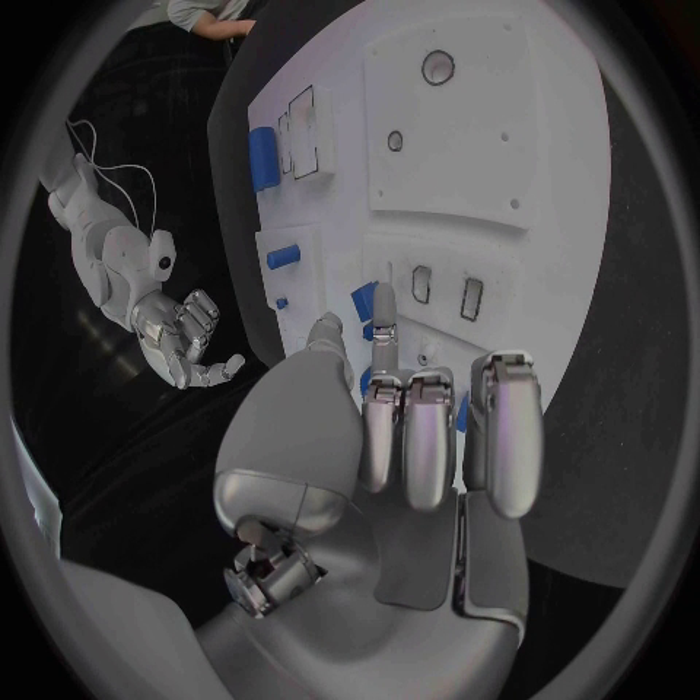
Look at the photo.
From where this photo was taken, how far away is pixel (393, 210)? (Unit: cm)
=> Along the camera's viewing axis, pixel (393, 210) is 13.3 centimetres out.
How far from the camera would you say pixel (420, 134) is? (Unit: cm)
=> Looking through the camera, pixel (420, 134) is about 9.8 centimetres away.
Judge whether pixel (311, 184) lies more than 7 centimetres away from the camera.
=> Yep.
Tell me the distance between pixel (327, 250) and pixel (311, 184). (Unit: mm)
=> Straight-line distance, pixel (327, 250) to pixel (311, 184): 54 millimetres.
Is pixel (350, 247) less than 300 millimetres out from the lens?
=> Yep.
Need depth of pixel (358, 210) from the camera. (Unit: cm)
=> The depth of pixel (358, 210) is 14.6 centimetres.
